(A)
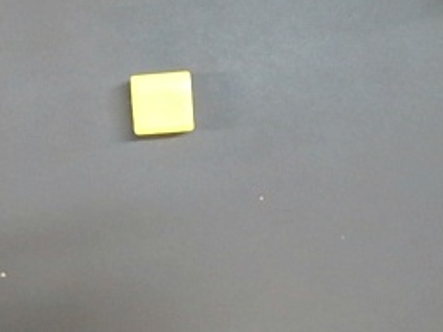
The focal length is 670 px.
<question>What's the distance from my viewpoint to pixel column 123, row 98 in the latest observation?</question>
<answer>592 mm or so.</answer>
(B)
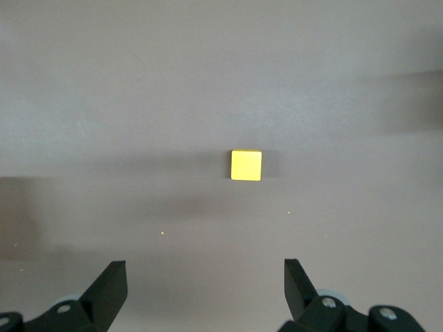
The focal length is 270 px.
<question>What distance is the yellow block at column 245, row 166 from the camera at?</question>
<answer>Looks like 453 mm.</answer>
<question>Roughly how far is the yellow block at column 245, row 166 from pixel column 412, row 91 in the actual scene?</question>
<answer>About 315 mm apart.</answer>
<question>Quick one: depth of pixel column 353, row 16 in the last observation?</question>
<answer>It's 445 mm away.</answer>
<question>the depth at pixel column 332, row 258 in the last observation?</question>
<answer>About 505 mm.</answer>
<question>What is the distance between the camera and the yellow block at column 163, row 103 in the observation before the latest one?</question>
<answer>556 mm or so.</answer>
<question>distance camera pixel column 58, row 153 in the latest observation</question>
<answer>Roughly 515 mm from the viewpoint.</answer>
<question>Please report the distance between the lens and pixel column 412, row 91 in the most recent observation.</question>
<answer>Roughly 455 mm from the viewpoint.</answer>
